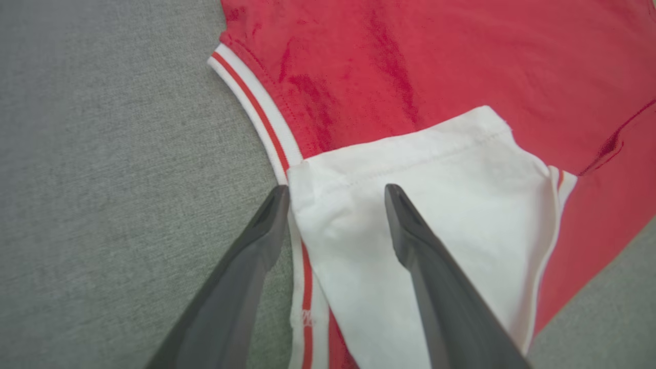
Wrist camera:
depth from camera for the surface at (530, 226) From the viewpoint of this photo, the surface at (530, 226) is 12.8 centimetres away.
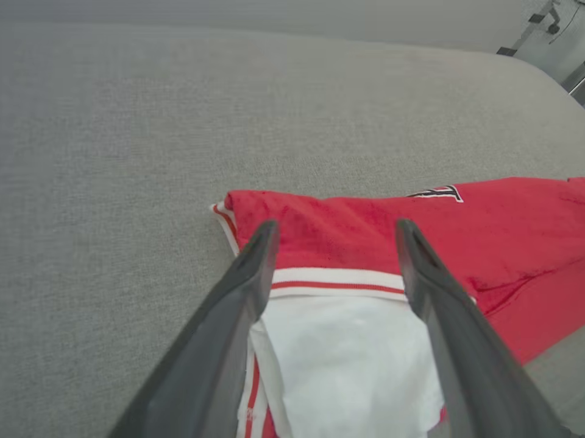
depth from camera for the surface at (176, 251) From the viewpoint of this photo, the surface at (176, 251) is 20.9 centimetres away.
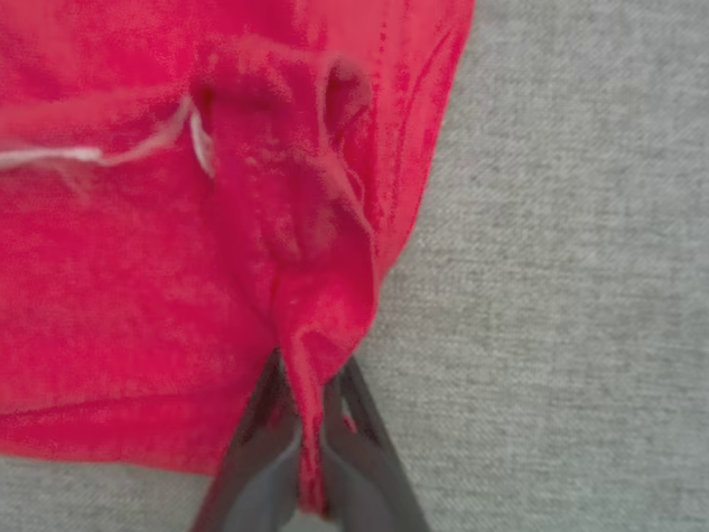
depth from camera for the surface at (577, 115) From the viewpoint of this photo, the surface at (577, 115) is 10.7 centimetres away.
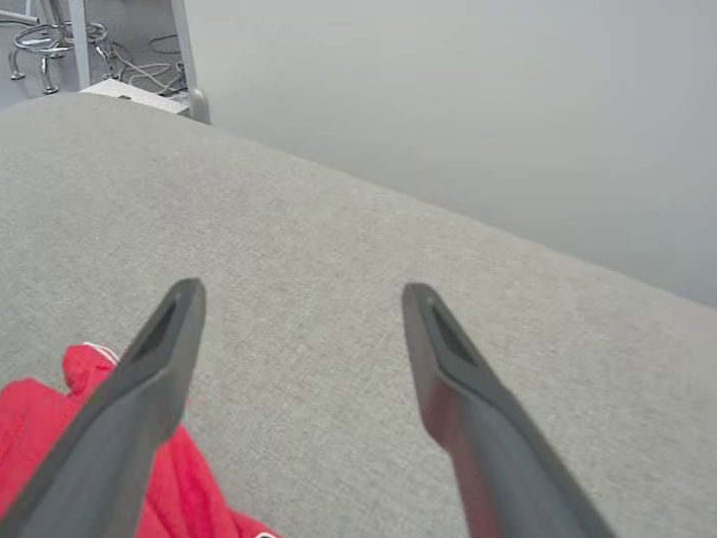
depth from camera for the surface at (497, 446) From the viewpoint of this photo, the surface at (497, 446) is 7.4 centimetres away.
